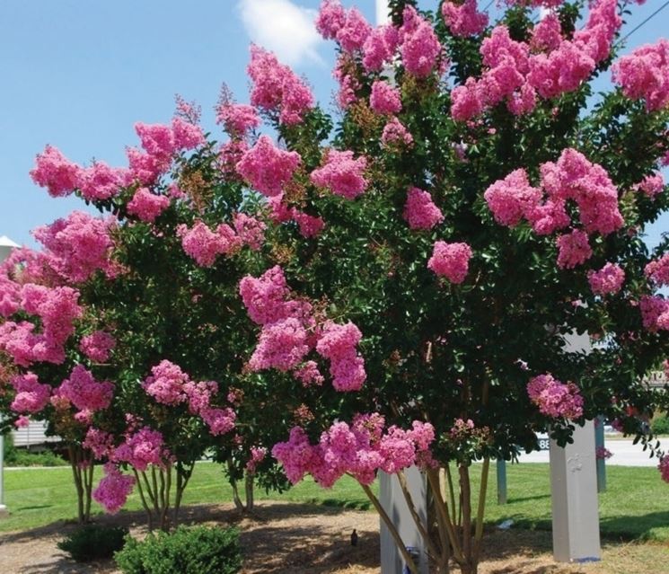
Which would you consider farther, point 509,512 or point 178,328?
point 509,512

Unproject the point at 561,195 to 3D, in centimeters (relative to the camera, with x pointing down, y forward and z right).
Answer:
(-43, 418, 106)

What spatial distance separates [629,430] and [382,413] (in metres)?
1.46

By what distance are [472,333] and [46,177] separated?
3.00 metres

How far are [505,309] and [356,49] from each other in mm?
2028

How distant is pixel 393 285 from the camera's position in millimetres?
4730

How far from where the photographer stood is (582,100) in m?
4.79

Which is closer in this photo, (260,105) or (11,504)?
(260,105)

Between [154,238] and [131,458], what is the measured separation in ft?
5.53

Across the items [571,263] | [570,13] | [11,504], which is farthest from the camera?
[11,504]

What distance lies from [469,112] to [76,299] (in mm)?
3175

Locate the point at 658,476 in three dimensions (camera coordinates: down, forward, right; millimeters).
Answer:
(3153, 14859, 5395)

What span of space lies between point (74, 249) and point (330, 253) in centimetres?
180

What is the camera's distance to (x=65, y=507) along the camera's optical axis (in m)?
17.4

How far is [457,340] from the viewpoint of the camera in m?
4.87

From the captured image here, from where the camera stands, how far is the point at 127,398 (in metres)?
6.73

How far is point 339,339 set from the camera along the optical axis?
434cm

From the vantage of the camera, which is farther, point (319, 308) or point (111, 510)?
point (111, 510)

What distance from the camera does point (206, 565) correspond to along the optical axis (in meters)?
7.38

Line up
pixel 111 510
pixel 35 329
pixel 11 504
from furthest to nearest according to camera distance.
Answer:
pixel 11 504
pixel 35 329
pixel 111 510

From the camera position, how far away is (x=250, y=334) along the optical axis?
5.76 meters

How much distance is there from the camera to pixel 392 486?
6.91m

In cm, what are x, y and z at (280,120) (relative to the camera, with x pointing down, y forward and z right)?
(-105, 566, -34)
